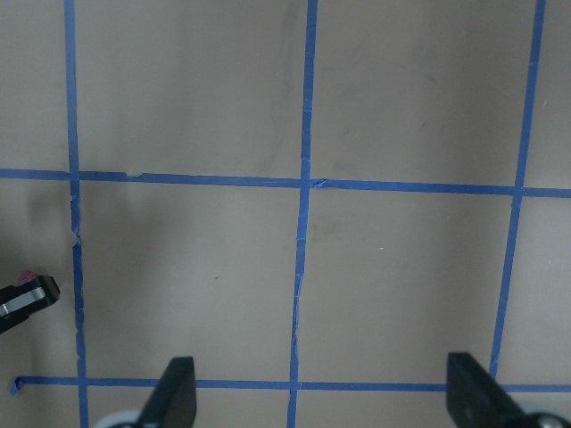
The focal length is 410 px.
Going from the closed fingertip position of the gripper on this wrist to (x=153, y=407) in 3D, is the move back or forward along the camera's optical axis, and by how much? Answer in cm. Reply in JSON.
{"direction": "back", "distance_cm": 4.7}

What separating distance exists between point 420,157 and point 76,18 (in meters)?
0.382

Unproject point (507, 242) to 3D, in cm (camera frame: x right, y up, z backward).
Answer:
(24.9, -3.1, -46.6)

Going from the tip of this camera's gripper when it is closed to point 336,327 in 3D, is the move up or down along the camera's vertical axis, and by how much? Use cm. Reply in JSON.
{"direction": "down", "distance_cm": 7.1}

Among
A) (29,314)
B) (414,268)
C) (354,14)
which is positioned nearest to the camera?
(29,314)

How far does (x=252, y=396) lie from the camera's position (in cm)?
48.6

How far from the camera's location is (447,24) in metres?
0.426

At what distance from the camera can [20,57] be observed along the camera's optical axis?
41.7cm

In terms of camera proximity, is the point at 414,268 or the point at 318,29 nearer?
the point at 318,29

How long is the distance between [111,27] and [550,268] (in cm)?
54.5

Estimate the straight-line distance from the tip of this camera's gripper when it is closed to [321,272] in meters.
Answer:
0.306

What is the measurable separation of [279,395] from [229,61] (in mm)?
379

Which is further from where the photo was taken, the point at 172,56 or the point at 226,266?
the point at 226,266

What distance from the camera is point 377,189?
0.452 metres

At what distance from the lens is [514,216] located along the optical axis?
1.515ft

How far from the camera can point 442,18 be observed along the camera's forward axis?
0.425 meters

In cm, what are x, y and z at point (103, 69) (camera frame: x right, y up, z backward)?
(-18.7, 15.0, -42.2)

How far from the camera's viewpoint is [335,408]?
492 mm

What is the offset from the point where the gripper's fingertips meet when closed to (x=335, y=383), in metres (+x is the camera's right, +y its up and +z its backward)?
(0.045, -0.140, -0.327)

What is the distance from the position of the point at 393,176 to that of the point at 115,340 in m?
0.361

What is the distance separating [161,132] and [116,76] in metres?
0.071

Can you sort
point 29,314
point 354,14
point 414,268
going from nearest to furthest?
point 29,314
point 354,14
point 414,268

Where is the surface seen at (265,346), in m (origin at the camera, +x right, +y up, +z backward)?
(-0.024, -0.150, -0.477)

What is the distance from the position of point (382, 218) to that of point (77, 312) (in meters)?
0.355

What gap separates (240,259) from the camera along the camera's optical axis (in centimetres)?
45.9

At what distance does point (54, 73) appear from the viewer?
1.381ft
